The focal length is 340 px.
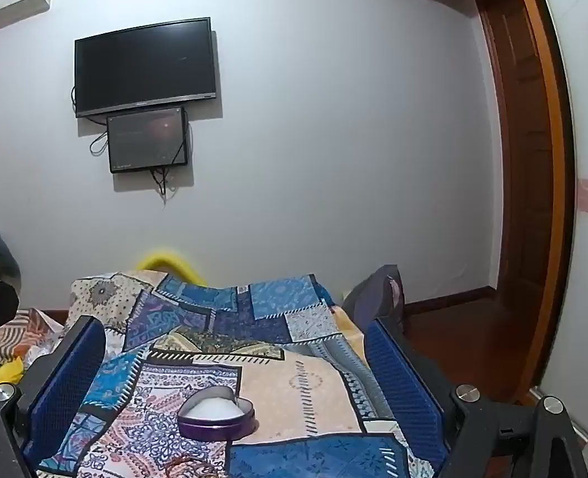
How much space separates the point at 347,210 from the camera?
70.19 inches

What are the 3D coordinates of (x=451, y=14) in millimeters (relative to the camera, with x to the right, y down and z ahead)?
(1104, -1410, 1705)

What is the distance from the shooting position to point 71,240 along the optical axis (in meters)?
1.52

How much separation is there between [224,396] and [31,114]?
1.81m

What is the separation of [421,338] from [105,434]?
171.2 centimetres

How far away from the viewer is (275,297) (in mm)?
999

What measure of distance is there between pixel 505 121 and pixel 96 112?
2.31 m

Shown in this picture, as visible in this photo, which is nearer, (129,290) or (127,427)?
(127,427)

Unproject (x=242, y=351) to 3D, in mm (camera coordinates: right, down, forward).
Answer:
(-88, 203, 592)

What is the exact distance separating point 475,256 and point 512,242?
0.28 metres

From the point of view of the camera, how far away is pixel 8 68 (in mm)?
1251

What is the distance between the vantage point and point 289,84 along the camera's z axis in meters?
1.60

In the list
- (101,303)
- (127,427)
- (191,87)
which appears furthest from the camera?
(191,87)

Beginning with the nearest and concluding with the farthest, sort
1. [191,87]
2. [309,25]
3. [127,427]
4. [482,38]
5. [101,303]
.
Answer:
[127,427]
[101,303]
[191,87]
[309,25]
[482,38]

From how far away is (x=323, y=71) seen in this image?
5.327 feet

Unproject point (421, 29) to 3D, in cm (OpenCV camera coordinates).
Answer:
(82.9, -122.3, 168.6)

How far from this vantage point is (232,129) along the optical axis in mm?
1593

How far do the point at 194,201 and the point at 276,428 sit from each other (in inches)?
54.37

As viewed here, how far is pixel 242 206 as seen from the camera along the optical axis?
1.67 meters

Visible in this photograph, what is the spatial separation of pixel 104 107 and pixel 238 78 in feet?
2.23

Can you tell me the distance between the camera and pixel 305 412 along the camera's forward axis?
0.43 m

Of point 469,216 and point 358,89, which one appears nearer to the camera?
point 358,89

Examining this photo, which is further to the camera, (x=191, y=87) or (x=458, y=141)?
(x=458, y=141)
